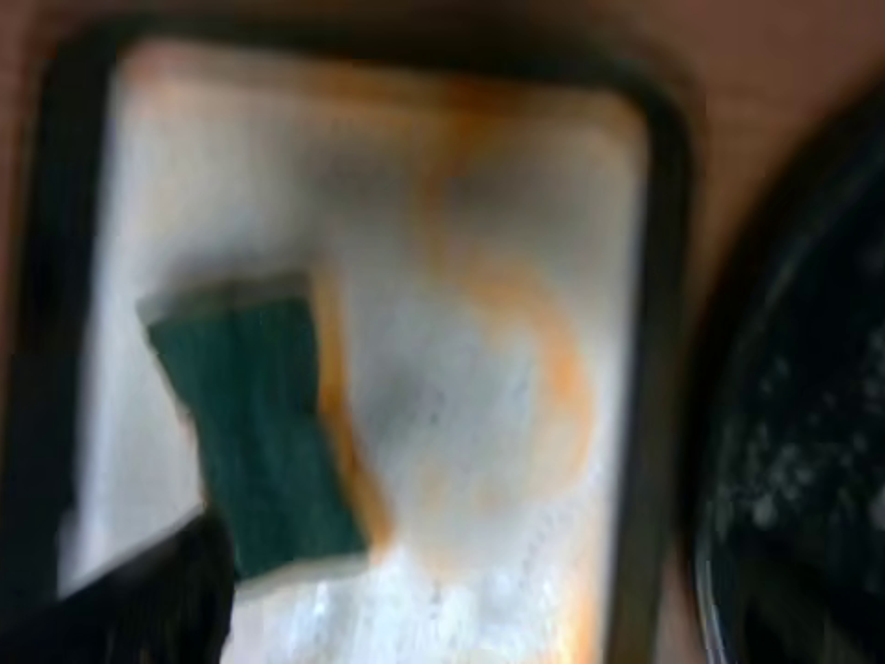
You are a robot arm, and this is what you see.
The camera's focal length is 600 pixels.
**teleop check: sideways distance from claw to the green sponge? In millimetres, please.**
left by 69 millimeters

